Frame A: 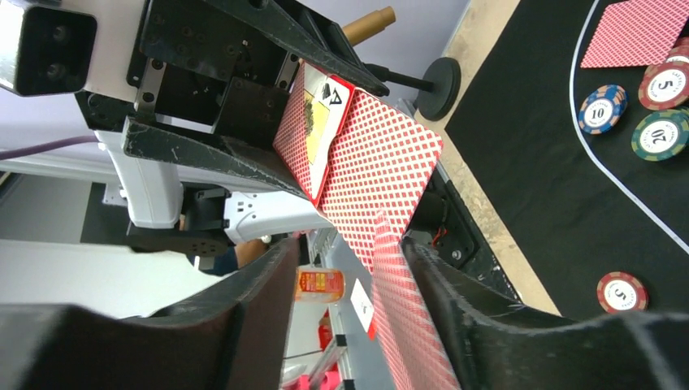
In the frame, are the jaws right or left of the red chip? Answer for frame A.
left
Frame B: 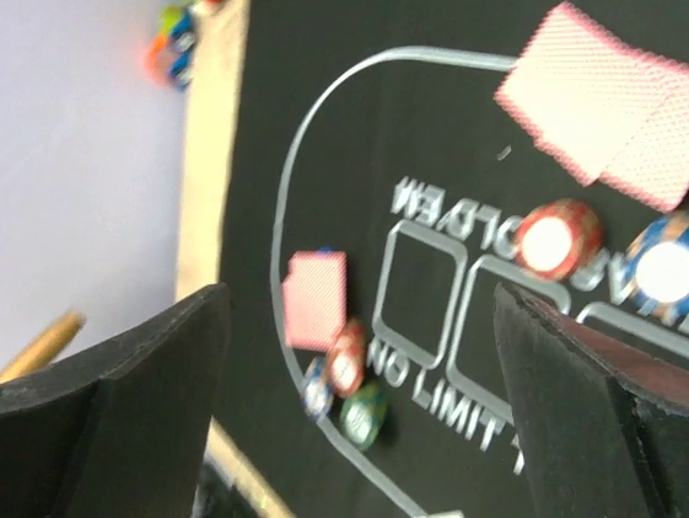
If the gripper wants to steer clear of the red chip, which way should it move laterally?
left
